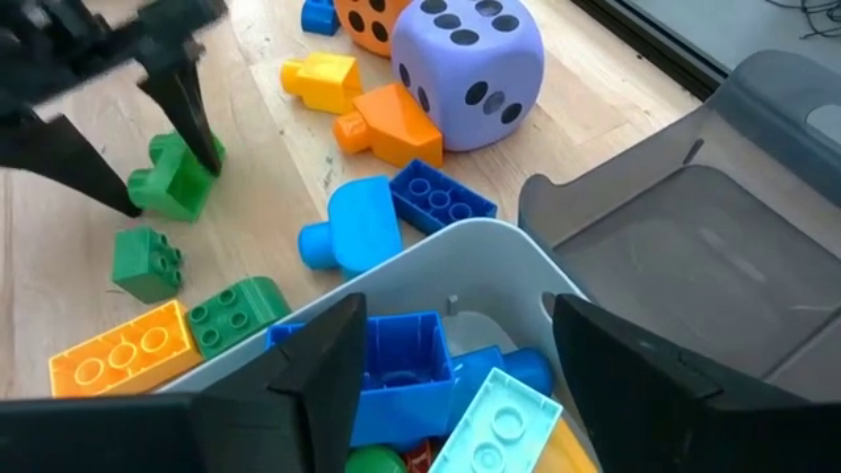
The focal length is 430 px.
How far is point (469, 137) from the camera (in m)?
0.284
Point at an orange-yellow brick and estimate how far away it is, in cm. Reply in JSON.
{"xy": [125, 348], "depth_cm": 21.4}
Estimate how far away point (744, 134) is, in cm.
25.9
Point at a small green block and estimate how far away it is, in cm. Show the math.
Location: (145, 256)
Edges: (147, 227), (147, 304)
Size in the image = 304 - 227 = 77 px
True size ≈ 4.4 cm
Distance from the camera = focal length * true size / size in the image = 430 * 4.4 / 77 = 24.6 cm
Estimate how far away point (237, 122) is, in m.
0.325
